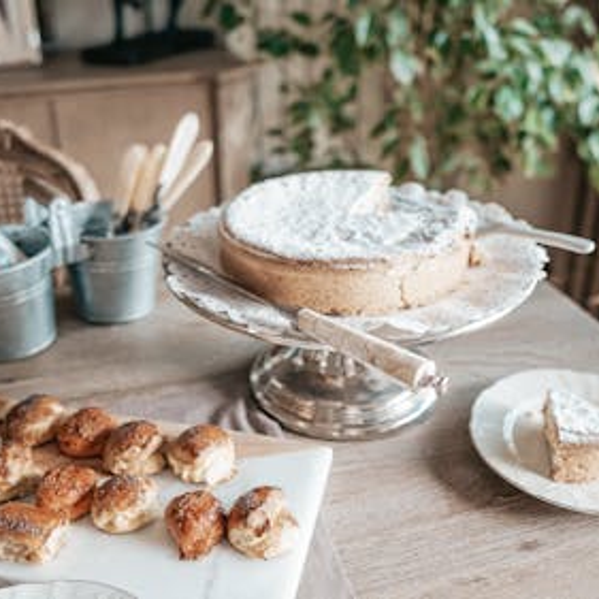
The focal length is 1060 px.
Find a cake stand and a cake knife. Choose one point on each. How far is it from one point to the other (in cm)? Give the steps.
Cake stand: at (335, 376), depth ≈ 100.8 cm
Cake knife: at (333, 333), depth ≈ 85.6 cm
Difference in the image plane ≈ 4.6 cm
Depth difference = 100.8 - 85.6 = 15.2 cm
Straight-line distance = √(difference in the image plane² + depth difference²) = √(4.6² + 15.2²) = 15.9 cm
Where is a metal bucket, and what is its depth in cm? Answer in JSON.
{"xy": [9, 303], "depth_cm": 101.2}
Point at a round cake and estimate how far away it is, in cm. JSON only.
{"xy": [346, 241], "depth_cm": 96.5}
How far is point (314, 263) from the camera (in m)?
0.92
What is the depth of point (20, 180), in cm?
137.8
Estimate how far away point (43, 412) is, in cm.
91.2
